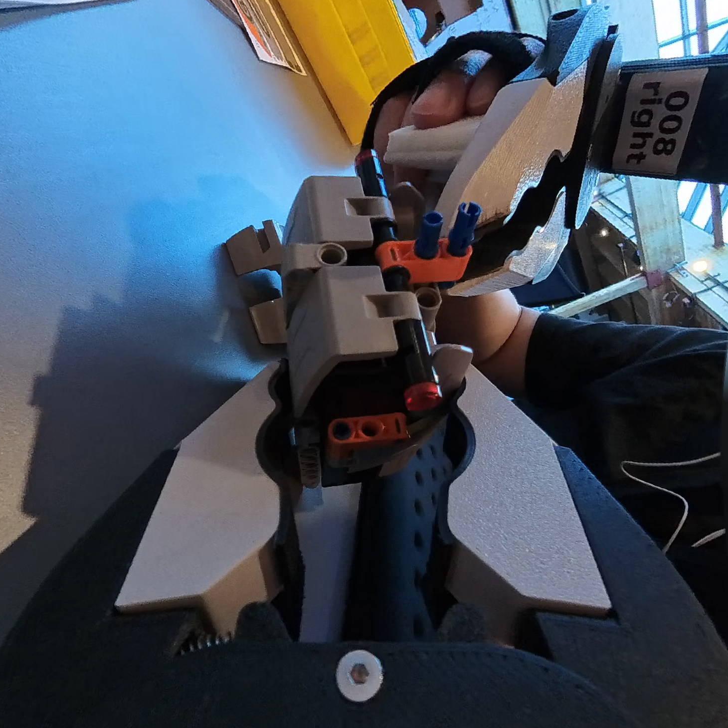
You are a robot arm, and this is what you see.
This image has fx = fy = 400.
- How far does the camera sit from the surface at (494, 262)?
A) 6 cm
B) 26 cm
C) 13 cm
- C)
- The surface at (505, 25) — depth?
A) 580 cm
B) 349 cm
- B)
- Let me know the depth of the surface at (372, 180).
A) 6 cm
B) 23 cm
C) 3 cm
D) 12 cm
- D)
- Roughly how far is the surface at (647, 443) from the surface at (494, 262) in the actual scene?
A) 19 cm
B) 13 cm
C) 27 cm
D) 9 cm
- C)
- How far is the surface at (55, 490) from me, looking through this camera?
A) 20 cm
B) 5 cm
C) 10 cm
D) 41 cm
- C)
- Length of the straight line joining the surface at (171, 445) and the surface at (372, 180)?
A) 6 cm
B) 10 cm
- B)
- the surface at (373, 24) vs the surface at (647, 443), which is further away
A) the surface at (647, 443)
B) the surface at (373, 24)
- B)
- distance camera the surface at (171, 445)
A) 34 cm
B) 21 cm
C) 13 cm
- C)
